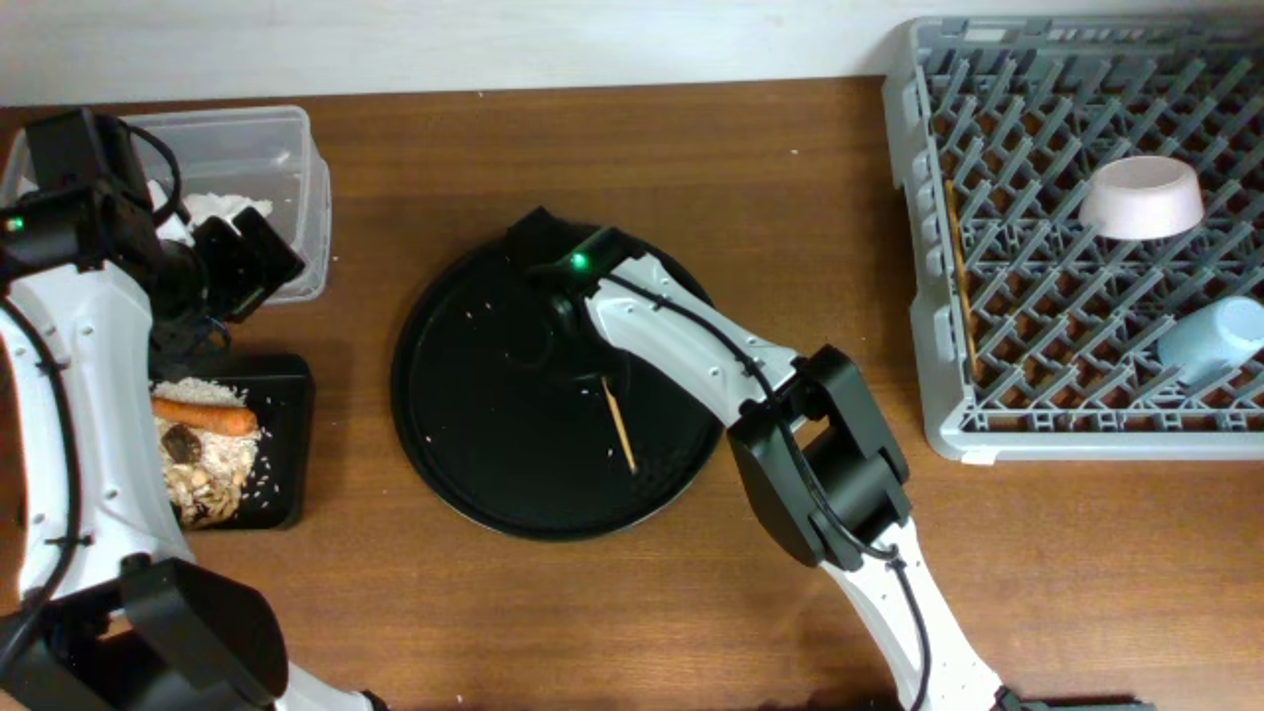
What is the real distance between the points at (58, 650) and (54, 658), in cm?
4.1
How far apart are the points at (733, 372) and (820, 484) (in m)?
0.089
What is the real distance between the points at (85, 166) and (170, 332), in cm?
15.2
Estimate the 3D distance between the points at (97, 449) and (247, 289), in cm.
25.0
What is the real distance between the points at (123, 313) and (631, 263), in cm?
33.4
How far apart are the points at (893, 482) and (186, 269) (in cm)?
49.6
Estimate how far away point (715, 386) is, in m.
0.584
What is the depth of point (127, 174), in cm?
58.8
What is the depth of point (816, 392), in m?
0.594
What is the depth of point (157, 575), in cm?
41.2
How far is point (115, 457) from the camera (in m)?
0.442
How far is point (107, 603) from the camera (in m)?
0.438
